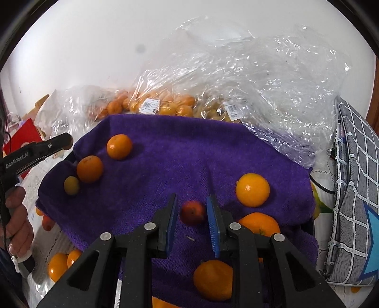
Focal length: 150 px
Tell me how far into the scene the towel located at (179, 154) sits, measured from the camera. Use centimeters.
About 20 cm from the camera.
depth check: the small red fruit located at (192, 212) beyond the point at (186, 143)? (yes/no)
No.
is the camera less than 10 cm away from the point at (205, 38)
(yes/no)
No.
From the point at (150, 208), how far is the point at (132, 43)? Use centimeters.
Around 42 cm, point to point.
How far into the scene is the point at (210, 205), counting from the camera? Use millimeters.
That's 104 mm.
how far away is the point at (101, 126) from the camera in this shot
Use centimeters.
The point at (101, 126) sits about 23 cm away.
